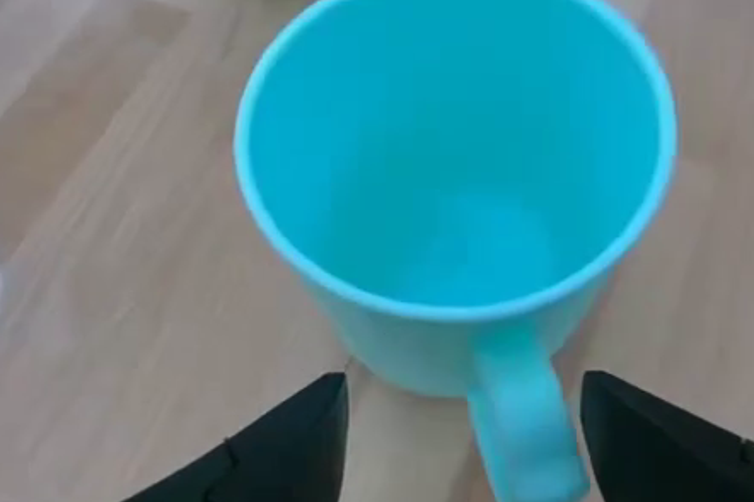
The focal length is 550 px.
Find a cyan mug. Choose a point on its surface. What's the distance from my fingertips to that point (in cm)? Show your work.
Where the fingertips would meet: pixel (468, 400), depth ≈ 11.0 cm
Cyan mug: pixel (456, 125), depth ≈ 15.1 cm
Ahead = object depth - fingertip depth = 15.1 - 11.0 = 4.1 cm
Right of the fingertips ≈ 0.1 cm
Down from the fingertips ≈ -6.8 cm
Straight-line distance = sqrt(ahead^2 + right^2 + down^2) = sqrt(4.1^2 + 0.1^2 + (-6.8)^2) = 7.9 cm
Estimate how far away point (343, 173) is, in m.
0.147
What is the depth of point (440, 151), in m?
0.157
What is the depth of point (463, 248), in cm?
17.3
